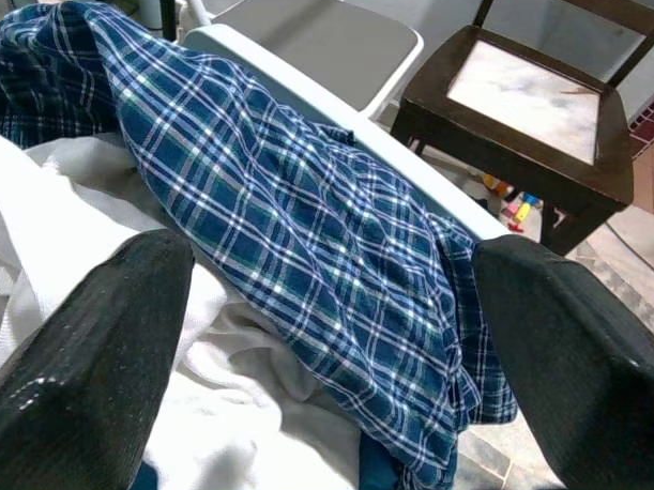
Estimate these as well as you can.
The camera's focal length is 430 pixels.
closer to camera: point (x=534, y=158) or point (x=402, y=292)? Point (x=402, y=292)
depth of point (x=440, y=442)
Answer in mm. 219 mm
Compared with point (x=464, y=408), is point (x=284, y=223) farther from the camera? No
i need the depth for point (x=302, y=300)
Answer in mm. 179 mm
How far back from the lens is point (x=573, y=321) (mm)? 67 mm
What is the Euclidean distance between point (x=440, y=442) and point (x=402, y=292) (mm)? 79 mm
